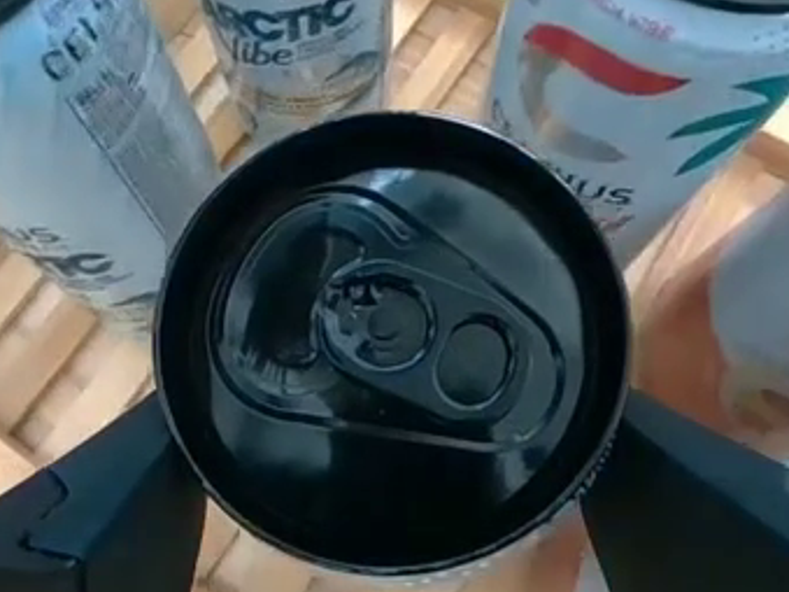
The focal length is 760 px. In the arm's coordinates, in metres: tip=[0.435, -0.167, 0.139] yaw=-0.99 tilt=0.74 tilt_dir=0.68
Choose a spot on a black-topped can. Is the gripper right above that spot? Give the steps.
Black-topped can: at (392, 322)
Spot straight below the gripper: (399, 402)
Error right in the picture: about 0.000 m
Error up in the picture: about 0.005 m
Picture right, in the arm's axes = (cos(yaw), sin(yaw)) = (cos(-0.99), sin(-0.99)) = (0.549, -0.836)
Picture up, in the arm's axes = (-sin(yaw), cos(yaw)) = (0.836, 0.549)
Move = error right * picture right + error up * picture up = 0.000 * (0.549, -0.836) + 0.005 * (0.836, 0.549) = (0.004, 0.003) m
New position = tip + move = (0.435, -0.167) + (0.004, 0.003) = (0.439, -0.164) m
Distance to move = sqrt(0.004^2 + 0.003^2) = 0.005 m
Lined up (within 0.02 m)? 0.005 < 0.02, so yes
